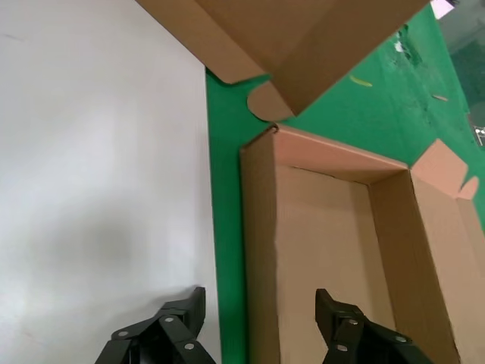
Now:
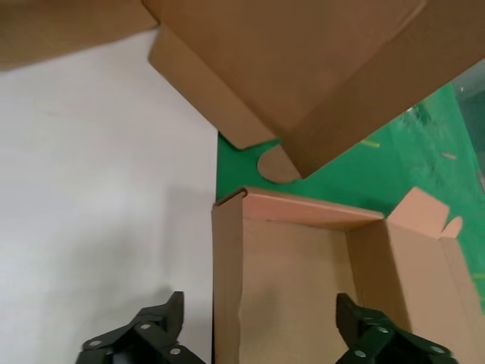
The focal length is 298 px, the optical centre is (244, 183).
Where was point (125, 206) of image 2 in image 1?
[109, 142]
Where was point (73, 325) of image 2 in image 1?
[66, 264]
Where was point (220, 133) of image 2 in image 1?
[207, 68]
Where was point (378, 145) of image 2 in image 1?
[371, 84]
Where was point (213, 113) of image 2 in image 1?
[196, 47]
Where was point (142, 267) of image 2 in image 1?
[134, 204]
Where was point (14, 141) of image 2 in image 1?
out of view
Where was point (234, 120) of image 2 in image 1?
[220, 55]
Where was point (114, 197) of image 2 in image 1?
[97, 133]
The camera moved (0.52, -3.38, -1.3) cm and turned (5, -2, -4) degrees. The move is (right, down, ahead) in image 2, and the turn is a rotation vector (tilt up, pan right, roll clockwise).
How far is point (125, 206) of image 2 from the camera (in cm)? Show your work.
In image 1: (109, 142)
Lens distortion: small
Corrected for the turn = (109, 142) rotated by (-5, 2, 4) degrees = (125, 160)
Disparity in y = 160 - 206 = -46 px
Pixels from centre = 160 - 183 = -23 px
Depth = (focal length * move down - pixels from centre * move ahead) / disparity = (298 * (-3.38) - (-23) * (-1.3)) / (-46) = (-1007.24 - 29.9) / (-46) = -1037.14 / (-46) = 22.5 cm
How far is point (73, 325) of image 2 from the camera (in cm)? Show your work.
In image 1: (66, 264)
Lens distortion: small
Corrected for the turn = (66, 264) rotated by (-5, 2, 4) degrees = (69, 278)
Disparity in y = 278 - 325 = -47 px
Pixels from centre = 278 - 183 = 95 px
Depth = (focal length * move down - pixels from centre * move ahead) / disparity = (298 * (-3.38) - 95 * (-1.3)) / (-47) = (-1007.24 - (-123.5)) / (-47) = -883.74 / (-47) = 18.8 cm
